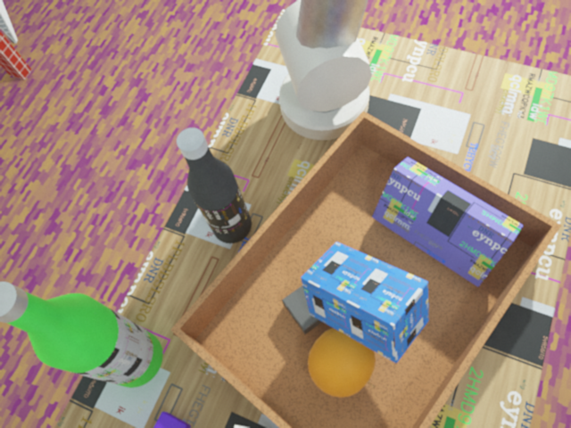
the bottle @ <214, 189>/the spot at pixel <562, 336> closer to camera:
The bottle @ <214, 189>.
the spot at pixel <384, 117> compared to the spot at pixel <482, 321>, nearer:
The spot at pixel <482, 321>.
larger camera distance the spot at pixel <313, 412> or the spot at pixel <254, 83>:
The spot at pixel <254, 83>.
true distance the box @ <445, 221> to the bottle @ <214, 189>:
294 mm.
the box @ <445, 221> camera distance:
634 mm.
